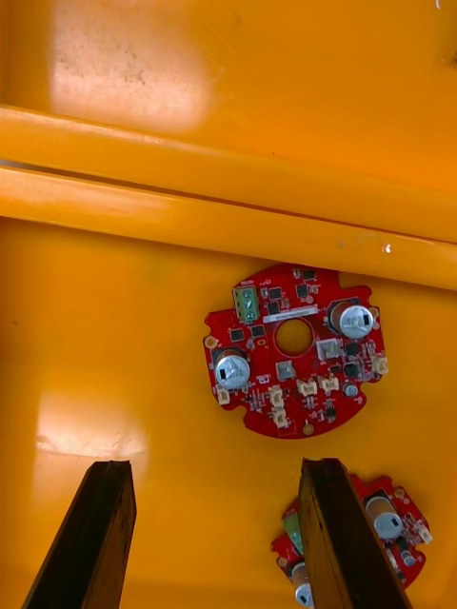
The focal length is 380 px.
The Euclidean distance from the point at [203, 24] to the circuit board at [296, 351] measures 16 cm.
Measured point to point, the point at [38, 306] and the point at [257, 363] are 11 cm apart.
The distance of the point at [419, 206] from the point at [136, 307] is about 13 cm.
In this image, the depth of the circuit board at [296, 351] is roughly 20 cm.
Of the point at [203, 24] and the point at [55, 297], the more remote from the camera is the point at [55, 297].
